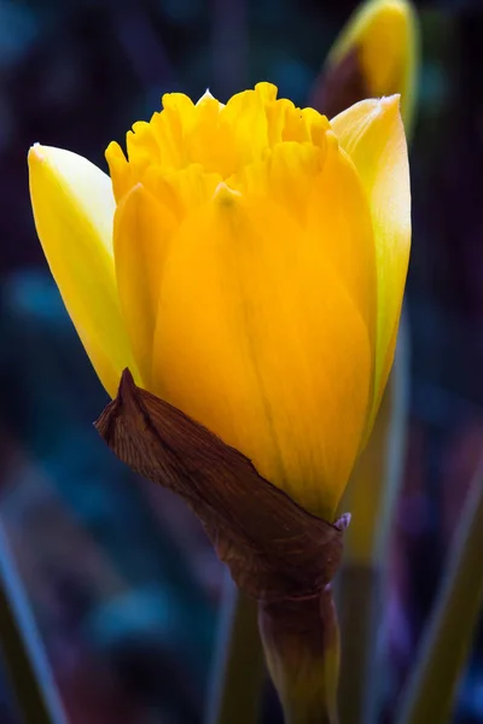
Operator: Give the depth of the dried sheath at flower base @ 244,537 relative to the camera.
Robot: about 14.3 centimetres
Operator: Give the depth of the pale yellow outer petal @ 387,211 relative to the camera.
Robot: about 14.5 centimetres
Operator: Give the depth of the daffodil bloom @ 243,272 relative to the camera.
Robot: about 13.4 centimetres
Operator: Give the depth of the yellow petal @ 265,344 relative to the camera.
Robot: about 13.6 centimetres
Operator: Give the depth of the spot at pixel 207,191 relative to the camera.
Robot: about 13.6 centimetres
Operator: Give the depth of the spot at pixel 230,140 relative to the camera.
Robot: about 14.2 centimetres
